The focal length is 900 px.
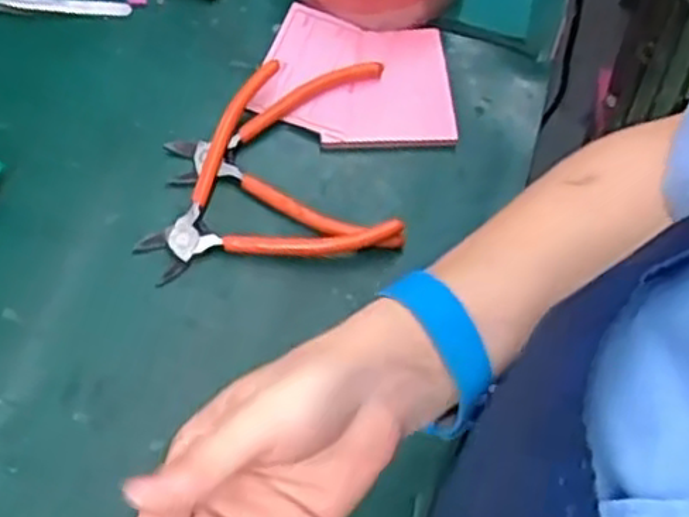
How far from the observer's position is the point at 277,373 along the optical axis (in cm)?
31.6

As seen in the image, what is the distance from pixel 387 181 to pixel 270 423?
0.28 m

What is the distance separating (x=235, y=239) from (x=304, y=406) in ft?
0.73

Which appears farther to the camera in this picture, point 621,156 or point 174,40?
point 174,40

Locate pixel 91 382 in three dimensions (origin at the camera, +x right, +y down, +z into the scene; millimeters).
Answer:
(-142, 69, 493)

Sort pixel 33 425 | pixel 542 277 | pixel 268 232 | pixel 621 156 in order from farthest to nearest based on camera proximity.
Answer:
pixel 268 232 → pixel 33 425 → pixel 621 156 → pixel 542 277

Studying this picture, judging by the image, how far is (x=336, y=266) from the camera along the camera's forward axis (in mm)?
532

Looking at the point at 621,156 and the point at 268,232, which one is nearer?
the point at 621,156

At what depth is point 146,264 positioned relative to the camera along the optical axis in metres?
0.52

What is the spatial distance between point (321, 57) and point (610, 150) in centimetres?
23.9

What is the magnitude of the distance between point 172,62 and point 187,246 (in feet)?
0.46

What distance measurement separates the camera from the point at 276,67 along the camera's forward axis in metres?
0.55

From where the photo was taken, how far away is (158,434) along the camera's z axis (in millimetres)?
487

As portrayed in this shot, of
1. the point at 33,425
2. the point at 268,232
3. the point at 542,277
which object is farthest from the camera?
the point at 268,232

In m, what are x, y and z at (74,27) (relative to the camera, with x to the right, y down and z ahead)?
(-0.182, -0.155, 0.580)

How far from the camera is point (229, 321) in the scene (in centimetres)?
51.6

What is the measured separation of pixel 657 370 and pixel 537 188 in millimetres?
140

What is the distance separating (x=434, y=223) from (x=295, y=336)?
11.2cm

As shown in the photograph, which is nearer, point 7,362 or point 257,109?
point 7,362

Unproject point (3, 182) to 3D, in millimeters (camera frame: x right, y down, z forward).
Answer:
(-208, -46, 528)

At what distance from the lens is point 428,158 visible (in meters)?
0.57

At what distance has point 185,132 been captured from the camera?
56.4cm

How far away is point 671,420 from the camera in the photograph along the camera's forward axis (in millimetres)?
255
